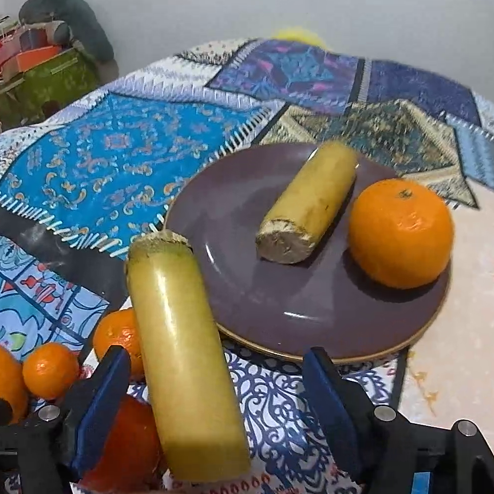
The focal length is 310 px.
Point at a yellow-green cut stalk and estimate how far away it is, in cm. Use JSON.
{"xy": [194, 403], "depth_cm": 11.3}
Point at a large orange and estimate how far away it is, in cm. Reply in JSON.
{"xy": [400, 238], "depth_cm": 13.4}
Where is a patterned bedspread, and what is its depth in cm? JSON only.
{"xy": [21, 263], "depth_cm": 21.1}
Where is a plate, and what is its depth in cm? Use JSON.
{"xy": [279, 309], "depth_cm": 16.5}
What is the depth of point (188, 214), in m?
0.208
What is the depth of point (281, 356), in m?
0.136
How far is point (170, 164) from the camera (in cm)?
24.8
